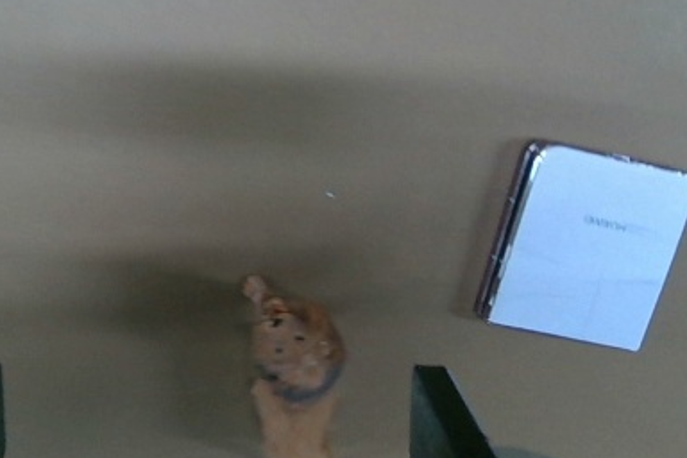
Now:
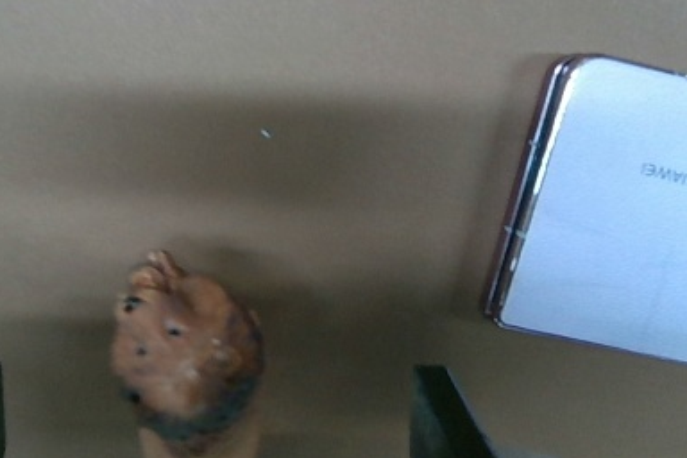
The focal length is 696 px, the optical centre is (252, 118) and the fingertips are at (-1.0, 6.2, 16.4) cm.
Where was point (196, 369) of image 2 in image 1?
[316, 360]
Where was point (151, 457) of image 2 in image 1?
[267, 410]
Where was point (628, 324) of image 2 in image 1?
[574, 321]
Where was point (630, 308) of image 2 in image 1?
[575, 311]
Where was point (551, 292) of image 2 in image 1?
[523, 300]
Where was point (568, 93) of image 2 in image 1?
[535, 169]
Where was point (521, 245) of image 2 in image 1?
[503, 269]
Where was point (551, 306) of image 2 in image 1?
[523, 310]
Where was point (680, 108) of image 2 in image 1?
[611, 178]
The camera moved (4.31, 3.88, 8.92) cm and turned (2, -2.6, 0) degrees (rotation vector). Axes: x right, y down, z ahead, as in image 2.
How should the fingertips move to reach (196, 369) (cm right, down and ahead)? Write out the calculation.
Same point in image 1: (316, 360)
Lens distortion: small
Corrected for the turn = (316, 360) rotated by (-2, 2.6, 0) degrees = (349, 389)
Disparity in x = 349 - 196 = 153 px
Pixels from centre = 349 - 252 = 97 px
Depth = (focal length * move right - pixels from centre * move ahead) / disparity = (696 * 4.31 - 97 * 8.92) / 153 = (2999.76 - 865.24) / 153 = 2134.52 / 153 = 14.0 cm
Right of the camera = (x - centre x) * depth / focal length = (196 - 252) * 14.0 / 696 = -1.1 cm
Down from the camera = (y - centre y) * depth / focal length = (369 - 118) * 14.0 / 696 = 5.0 cm
Offset = (right, down, depth) - fingertips = (-1.1, 5.0, 14.0) - (-1.0, 6.2, 16.4) = (-0.1, -1.2, -2.4) cm
If I closed now, would that point be between the fingertips? maybe
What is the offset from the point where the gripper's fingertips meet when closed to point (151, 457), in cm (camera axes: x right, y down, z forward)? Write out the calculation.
Same point in image 1: (267, 410)
Lens distortion: small
Corrected for the turn = (267, 410) rotated by (-2, 2.6, 0) degrees = (299, 440)
Disparity in x = 299 - 151 = 148 px
Pixels from centre = 299 - 252 = 47 px
Depth = (focal length * move right - pixels from centre * move ahead) / disparity = (696 * 4.31 - 47 * 8.92) / 148 = (2999.76 - 419.24) / 148 = 2580.52 / 148 = 17.4 cm
Right of the camera = (x - centre x) * depth / focal length = (151 - 252) * 17.4 / 696 = -2.5 cm
Down from the camera = (y - centre y) * depth / focal length = (457 - 118) * 17.4 / 696 = 8.5 cm
Offset = (right, down, depth) - fingertips = (-2.5, 8.5, 17.4) - (-1.0, 6.2, 16.4) = (-1.5, 2.3, 1.0) cm
If I closed now, would that point be between the fingertips? no
